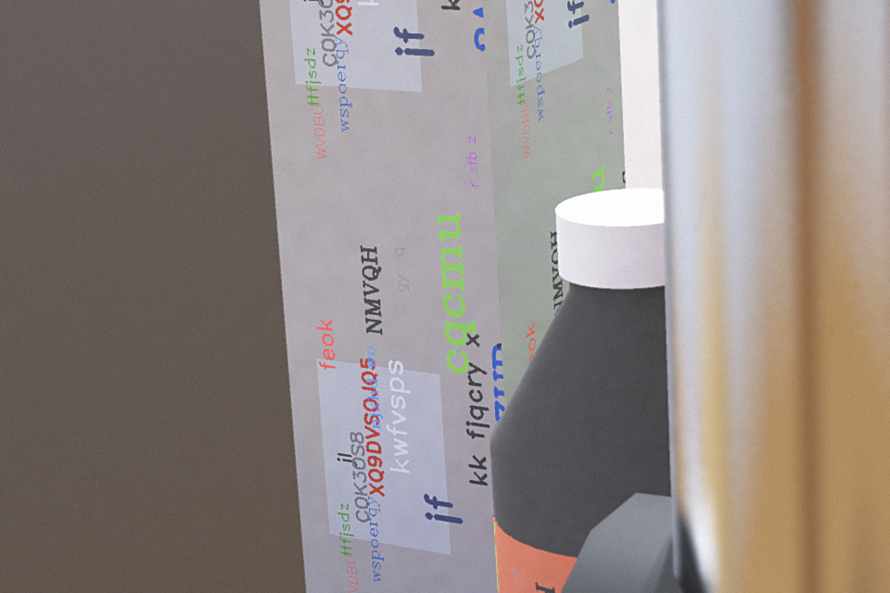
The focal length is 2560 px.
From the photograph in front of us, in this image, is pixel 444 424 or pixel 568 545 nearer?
pixel 568 545

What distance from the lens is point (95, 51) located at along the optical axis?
7.162 feet

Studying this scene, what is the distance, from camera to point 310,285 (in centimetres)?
65.2

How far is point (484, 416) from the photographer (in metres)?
0.64

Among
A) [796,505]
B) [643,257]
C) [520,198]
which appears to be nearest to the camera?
[796,505]

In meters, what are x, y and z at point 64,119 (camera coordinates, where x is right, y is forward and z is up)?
(-0.326, 2.191, 0.152)

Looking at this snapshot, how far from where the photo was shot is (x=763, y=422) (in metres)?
0.31

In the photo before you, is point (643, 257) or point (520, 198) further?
point (520, 198)

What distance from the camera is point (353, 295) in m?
0.65

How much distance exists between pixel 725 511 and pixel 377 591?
1.156 feet

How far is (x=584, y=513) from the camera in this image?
0.51 metres

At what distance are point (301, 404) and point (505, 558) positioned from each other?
5.72 inches

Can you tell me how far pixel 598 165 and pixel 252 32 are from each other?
62.19 inches

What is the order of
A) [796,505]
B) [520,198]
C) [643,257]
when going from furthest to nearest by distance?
[520,198]
[643,257]
[796,505]

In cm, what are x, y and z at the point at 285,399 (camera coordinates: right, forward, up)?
(-14.4, 230.8, -9.3)

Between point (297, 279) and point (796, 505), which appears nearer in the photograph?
point (796, 505)

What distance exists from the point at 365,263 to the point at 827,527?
336 millimetres

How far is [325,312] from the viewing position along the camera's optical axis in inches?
25.66

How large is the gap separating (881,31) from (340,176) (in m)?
0.35

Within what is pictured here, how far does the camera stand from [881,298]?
0.996 ft

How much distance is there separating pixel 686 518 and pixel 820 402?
0.103ft

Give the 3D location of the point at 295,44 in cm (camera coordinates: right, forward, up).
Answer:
(-3.7, 63.4, 6.2)

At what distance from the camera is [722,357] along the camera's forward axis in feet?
1.04
